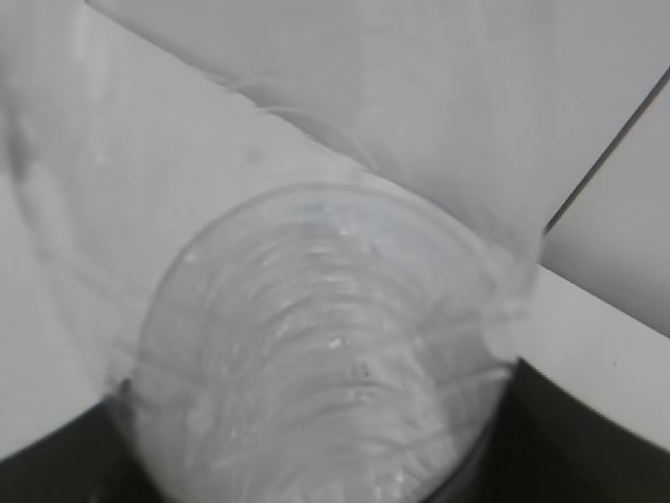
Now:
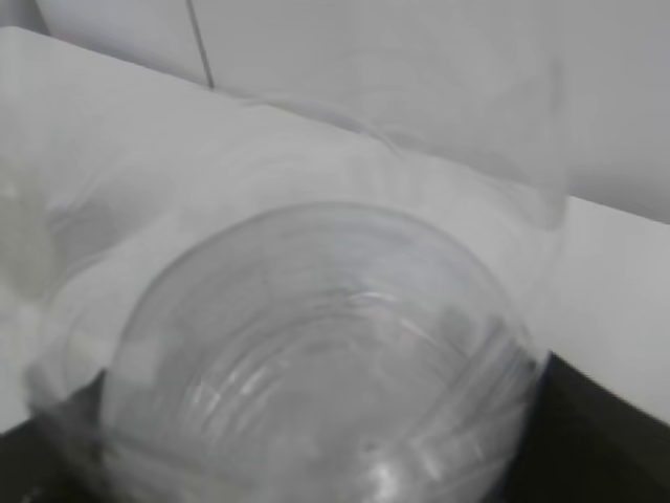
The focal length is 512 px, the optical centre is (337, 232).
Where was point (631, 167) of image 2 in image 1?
[450, 174]
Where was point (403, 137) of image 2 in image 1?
[279, 106]
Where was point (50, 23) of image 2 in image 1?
out of view
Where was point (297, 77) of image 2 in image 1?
[183, 21]
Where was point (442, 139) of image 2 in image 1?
[312, 116]
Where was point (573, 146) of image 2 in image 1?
[412, 148]
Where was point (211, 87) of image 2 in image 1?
[89, 3]
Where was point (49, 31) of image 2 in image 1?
out of view
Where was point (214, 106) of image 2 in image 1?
[91, 30]
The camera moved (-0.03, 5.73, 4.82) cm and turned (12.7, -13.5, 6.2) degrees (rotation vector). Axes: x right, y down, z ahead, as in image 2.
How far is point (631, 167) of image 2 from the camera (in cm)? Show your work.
Same point in image 1: (450, 174)
Lens distortion: small
Corrected for the turn = (450, 174) rotated by (-12.7, 13.5, -6.2) degrees = (584, 268)
Parallax in y = 268 - 167 = 101 px
Pixels from centre = 268 - 232 = 36 px
Depth = (focal length * move down - pixels from centre * move ahead) / parallax = (512 * 5.73 - 36 * 4.82) / 101 = (2933.76 - 173.52) / 101 = 2760.24 / 101 = 27.3 cm
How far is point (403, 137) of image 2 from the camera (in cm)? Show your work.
Same point in image 1: (279, 106)
Lens distortion: small
Corrected for the turn = (279, 106) rotated by (-12.7, 13.5, -6.2) degrees = (394, 223)
Parallax in y = 223 - 137 = 86 px
Pixels from centre = 223 - 232 = -9 px
Depth = (focal length * move down - pixels from centre * move ahead) / parallax = (512 * 5.73 - (-9) * 4.82) / 86 = (2933.76 - (-43.38)) / 86 = 2977.14 / 86 = 34.6 cm
